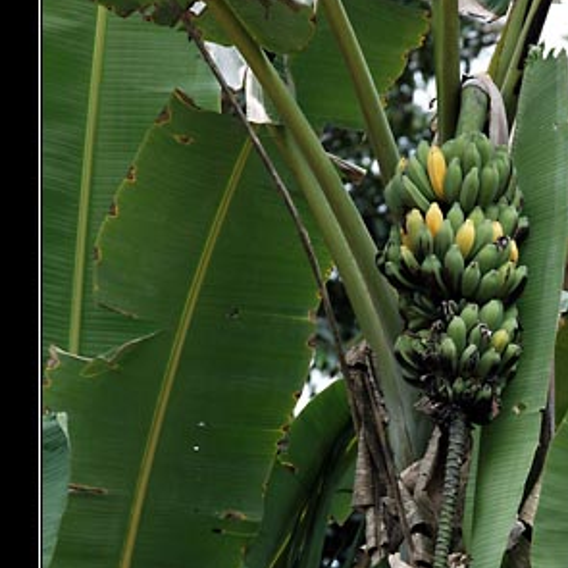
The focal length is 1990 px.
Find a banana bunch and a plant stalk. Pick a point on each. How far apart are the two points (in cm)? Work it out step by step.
Banana bunch: at (457, 272), depth ≈ 332.2 cm
Plant stalk: at (330, 187), depth ≈ 361.9 cm
Difference in the image plane ≈ 28.7 cm
Depth difference = 361.9 - 332.2 = 29.7 cm
Straight-line distance = sqrt(difference in the image plane^2 + depth difference^2) = sqrt(28.7^2 + 29.7^2) = 41.3 cm
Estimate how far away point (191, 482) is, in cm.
407.4
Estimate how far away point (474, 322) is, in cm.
331.6
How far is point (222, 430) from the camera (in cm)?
406.7
